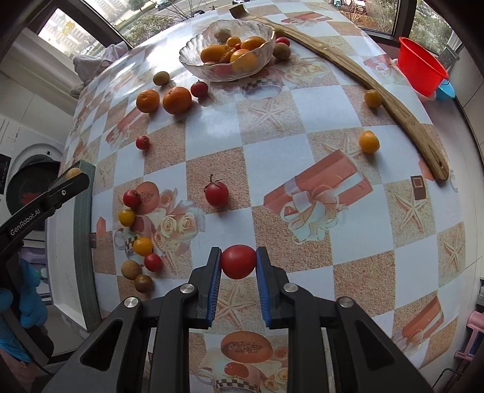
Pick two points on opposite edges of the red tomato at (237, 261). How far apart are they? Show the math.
Actual size ≈ 2.2 cm
Opposite edges: (236, 244), (239, 279)
Size in the image = sqrt((239 - 236)^2 + (279 - 244)^2) = 35 px
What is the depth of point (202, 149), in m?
0.196
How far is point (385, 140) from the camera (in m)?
0.141
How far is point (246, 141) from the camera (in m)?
0.183
